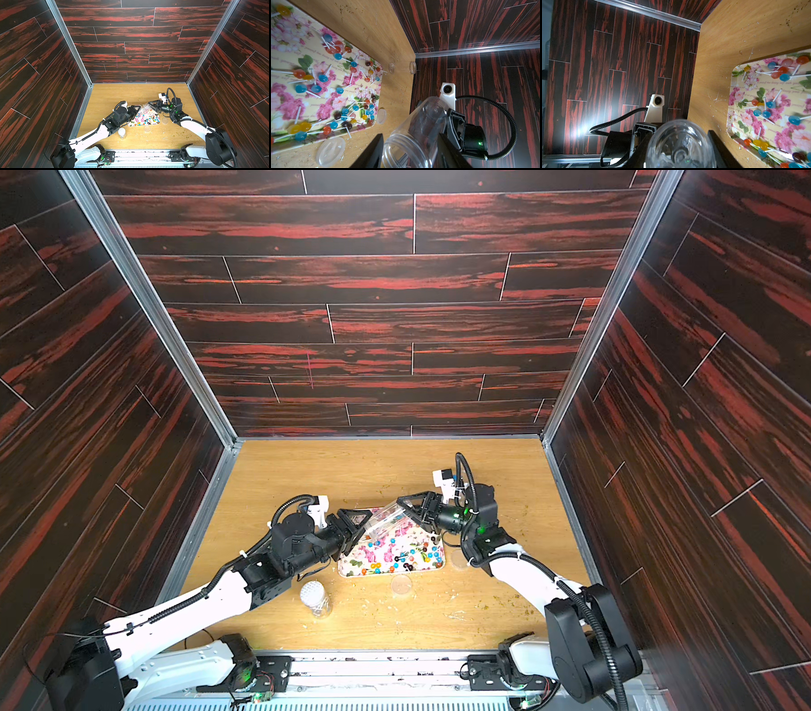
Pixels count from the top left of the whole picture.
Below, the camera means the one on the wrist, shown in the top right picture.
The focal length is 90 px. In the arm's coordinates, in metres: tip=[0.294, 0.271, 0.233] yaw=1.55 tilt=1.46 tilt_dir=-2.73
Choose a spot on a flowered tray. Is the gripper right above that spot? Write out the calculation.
Flowered tray: pixel (729, 104)
Going straight down, the gripper lands at: (678, 136)
Error right in the image ≈ -0.131 m, ignoring height (the point only appears right of the landing spot because of the viewpoint)
Error up in the image ≈ 0.120 m
Image right, in the arm's axes = (cos(yaw), sin(yaw)) = (cos(1.55), sin(1.55)) = (0.021, 1.000)
Image up, in the arm's axes = (-sin(yaw), cos(yaw)) = (-1.000, 0.021)
Move = error right × image right + error up × image up = -0.131 × (0.021, 1.000) + 0.120 × (-1.000, 0.021) = (-0.123, -0.128) m
Target = tip + move = (0.294, 0.271) + (-0.123, -0.128) = (0.171, 0.143) m
Length of the move = √((-0.123)² + (-0.128)²) = 0.178 m
Lined up (within 0.02 m)? 0.178 ≥ 0.02, so no
